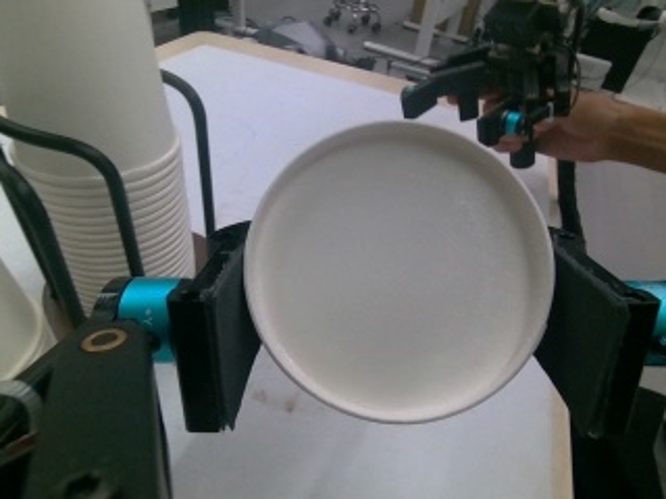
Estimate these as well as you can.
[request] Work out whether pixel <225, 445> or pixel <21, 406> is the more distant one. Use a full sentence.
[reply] Out of pixel <225, 445> and pixel <21, 406>, the one further from the camera is pixel <225, 445>.
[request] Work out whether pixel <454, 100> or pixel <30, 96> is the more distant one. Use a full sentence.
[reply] Out of pixel <454, 100> and pixel <30, 96>, the one further from the camera is pixel <454, 100>.
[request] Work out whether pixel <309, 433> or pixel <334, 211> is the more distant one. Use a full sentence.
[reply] Out of pixel <309, 433> and pixel <334, 211>, the one further from the camera is pixel <309, 433>.
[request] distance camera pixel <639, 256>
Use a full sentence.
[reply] The estimated depth of pixel <639, 256> from the camera is 147.0 cm.
